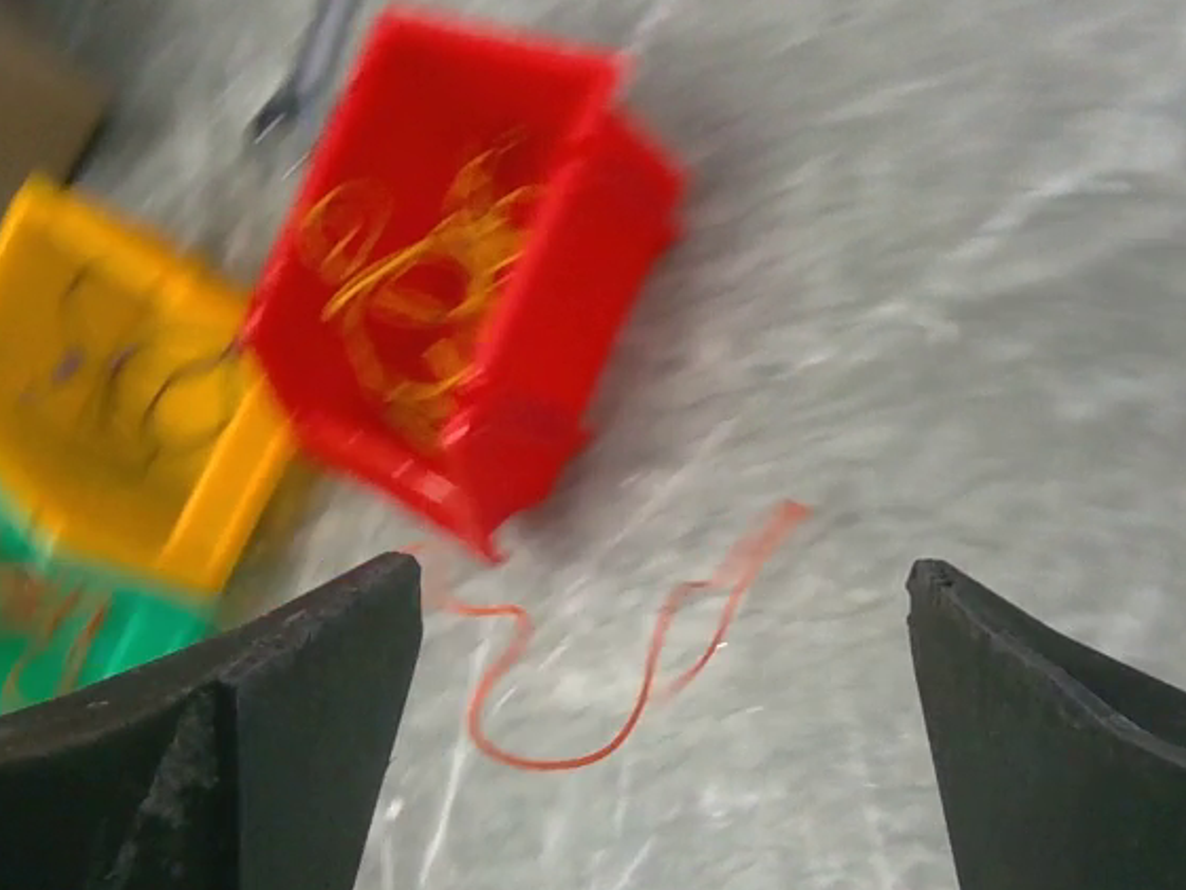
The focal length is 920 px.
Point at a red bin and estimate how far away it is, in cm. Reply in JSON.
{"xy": [483, 227], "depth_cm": 38.6}
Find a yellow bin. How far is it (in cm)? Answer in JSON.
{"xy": [89, 385], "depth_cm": 48.3}
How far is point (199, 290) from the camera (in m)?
0.37
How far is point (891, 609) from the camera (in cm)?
31.2
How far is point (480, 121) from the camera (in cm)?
37.7
